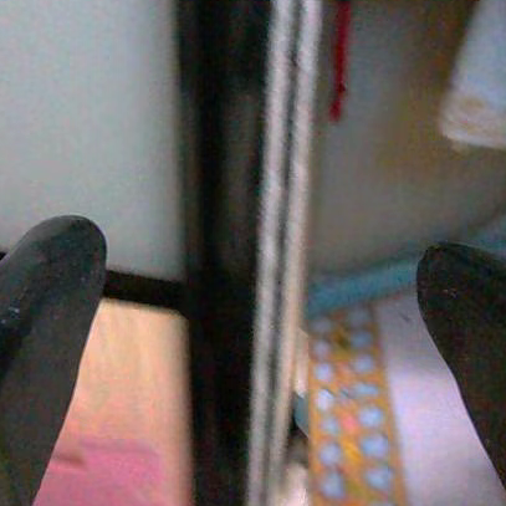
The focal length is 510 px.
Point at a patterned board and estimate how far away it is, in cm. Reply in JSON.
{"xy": [354, 459], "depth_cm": 63.5}
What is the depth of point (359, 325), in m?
0.775
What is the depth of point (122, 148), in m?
0.261
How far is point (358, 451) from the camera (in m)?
0.641
